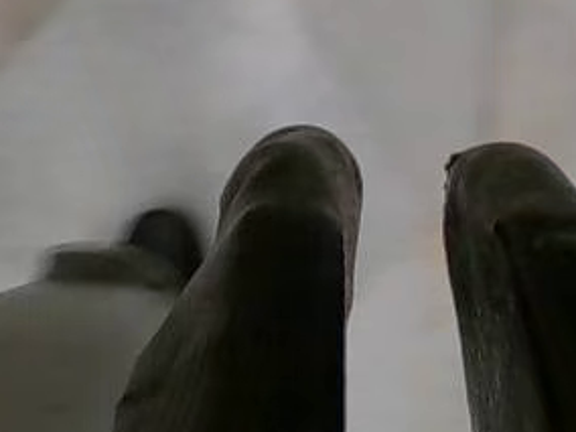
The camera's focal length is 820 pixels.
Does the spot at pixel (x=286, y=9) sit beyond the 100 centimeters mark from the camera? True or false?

False.

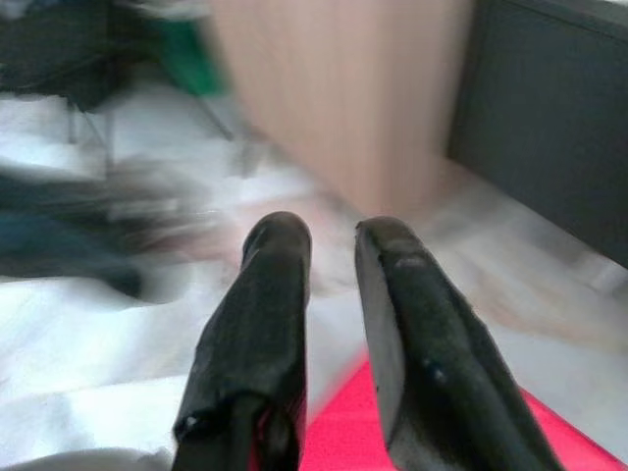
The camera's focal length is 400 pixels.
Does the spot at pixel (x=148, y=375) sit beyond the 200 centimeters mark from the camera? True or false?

False.

